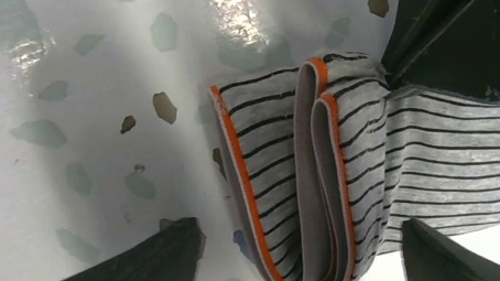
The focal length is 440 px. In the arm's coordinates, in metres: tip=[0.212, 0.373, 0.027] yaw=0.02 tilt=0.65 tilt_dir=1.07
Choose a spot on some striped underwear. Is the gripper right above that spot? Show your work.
Striped underwear: pixel (333, 157)
Spot straight below the gripper: (297, 226)
Gap right in the picture ≈ 0.002 m
Gap up in the picture ≈ 0.032 m
Picture right, in the arm's axes = (cos(yaw), sin(yaw)) = (cos(0.02), sin(0.02)) = (1.000, 0.020)
Picture up, in the arm's axes = (-sin(yaw), cos(yaw)) = (-0.020, 1.000)
Move = gap right · picture right + gap up · picture up = 0.002 · (1.000, 0.020) + 0.032 · (-0.020, 1.000) = (0.001, 0.032) m
Target = tip + move = (0.212, 0.373) + (0.001, 0.032) = (0.213, 0.405) m
Distance to move = √(0.001² + 0.032²) = 0.032 m
Lined up (within 0.02 m)? 0.032 ≥ 0.02, so no
